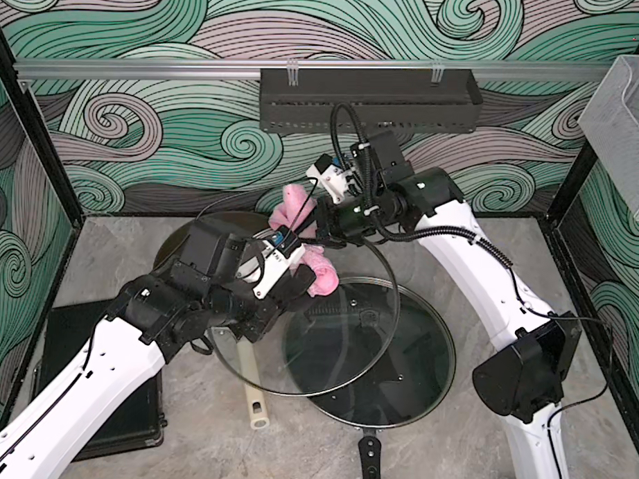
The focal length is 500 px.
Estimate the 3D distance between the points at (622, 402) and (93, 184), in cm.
121.8
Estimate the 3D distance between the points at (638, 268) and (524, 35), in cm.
50.3
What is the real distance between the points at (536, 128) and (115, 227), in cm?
98.8
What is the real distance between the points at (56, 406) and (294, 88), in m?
0.717
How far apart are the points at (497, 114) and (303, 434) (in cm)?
76.3
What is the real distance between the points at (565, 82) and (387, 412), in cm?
74.5
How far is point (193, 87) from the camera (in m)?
1.028
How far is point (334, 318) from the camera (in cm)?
103.7
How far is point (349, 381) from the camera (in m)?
0.709
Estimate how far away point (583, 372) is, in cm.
96.6
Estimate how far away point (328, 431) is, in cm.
89.9
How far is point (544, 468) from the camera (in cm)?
61.1
